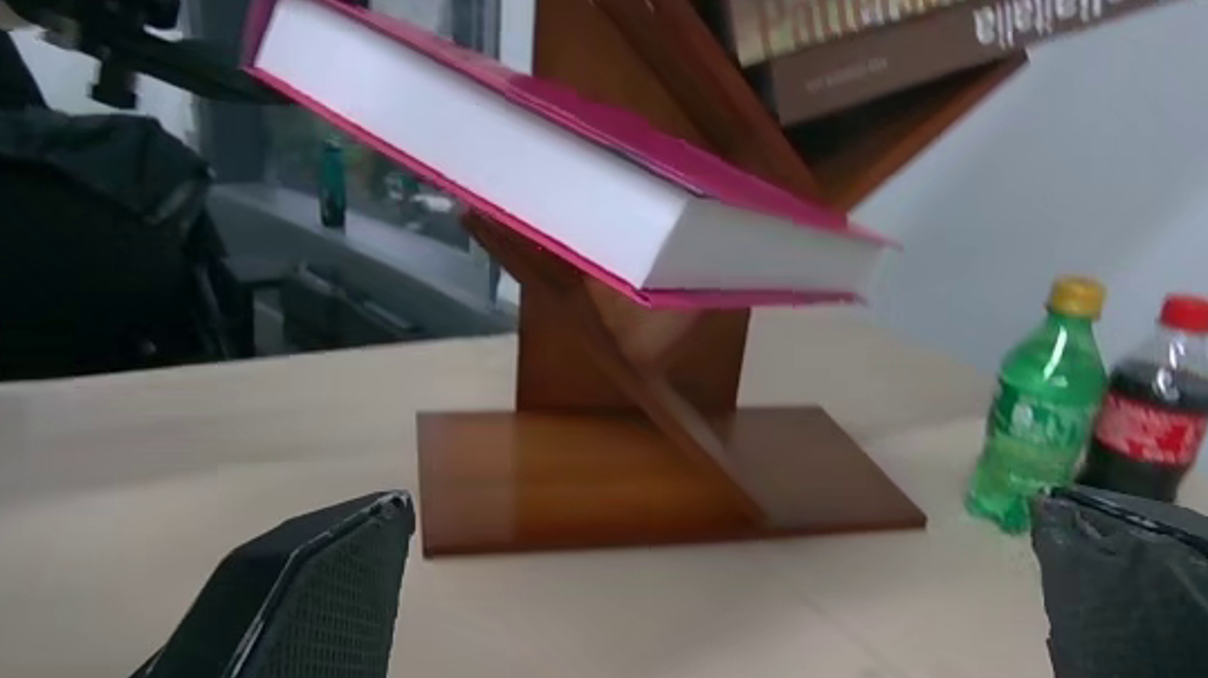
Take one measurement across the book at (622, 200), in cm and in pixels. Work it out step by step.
Real size ≈ 27.1 cm
Edges: (250, 20), (832, 302)
Size in pixels = √((832 - 250)² + (302 - 20)²) = 647 px
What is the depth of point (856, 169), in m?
0.479
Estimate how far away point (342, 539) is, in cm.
8.4
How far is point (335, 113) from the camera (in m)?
0.312
